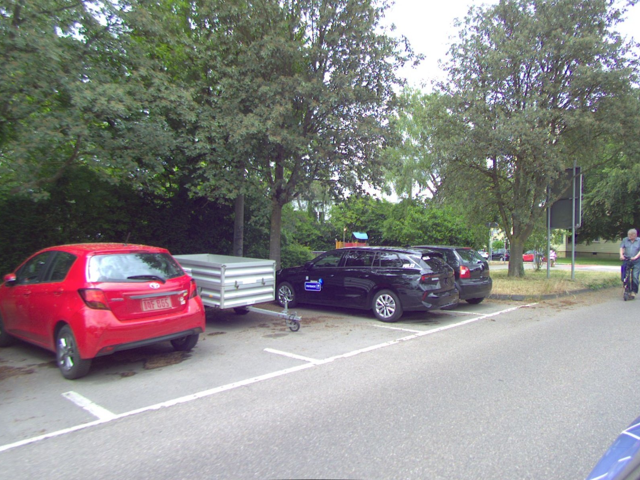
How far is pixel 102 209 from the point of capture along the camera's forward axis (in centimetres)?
1264

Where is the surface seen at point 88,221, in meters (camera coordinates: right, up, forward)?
(-7.51, 0.60, 12.81)

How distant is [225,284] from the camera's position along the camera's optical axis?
686 centimetres

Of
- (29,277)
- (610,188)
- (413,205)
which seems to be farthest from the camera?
(610,188)

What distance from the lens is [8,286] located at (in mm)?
5909

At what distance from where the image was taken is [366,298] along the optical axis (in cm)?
798

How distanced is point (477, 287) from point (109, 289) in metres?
7.48

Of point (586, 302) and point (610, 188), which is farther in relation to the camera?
point (610, 188)

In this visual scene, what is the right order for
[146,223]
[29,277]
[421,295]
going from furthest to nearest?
[146,223] → [421,295] → [29,277]

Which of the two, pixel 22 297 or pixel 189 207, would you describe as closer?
pixel 22 297

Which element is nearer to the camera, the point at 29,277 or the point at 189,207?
the point at 29,277

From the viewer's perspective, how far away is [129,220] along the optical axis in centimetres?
1315

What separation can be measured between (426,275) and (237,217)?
9348mm

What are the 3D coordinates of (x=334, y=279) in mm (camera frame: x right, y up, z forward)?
(308, -808, 8501)

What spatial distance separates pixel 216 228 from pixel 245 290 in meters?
8.79

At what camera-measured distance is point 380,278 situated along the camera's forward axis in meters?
7.91

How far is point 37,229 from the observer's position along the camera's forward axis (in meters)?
12.0

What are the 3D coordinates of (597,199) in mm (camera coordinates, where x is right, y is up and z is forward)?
(28141, 3923, 40527)

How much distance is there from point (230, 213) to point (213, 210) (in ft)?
2.64

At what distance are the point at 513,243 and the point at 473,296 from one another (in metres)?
6.19

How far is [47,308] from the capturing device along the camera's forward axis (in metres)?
4.83

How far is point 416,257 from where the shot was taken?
24.9 feet

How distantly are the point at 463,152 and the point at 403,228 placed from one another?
1091 centimetres
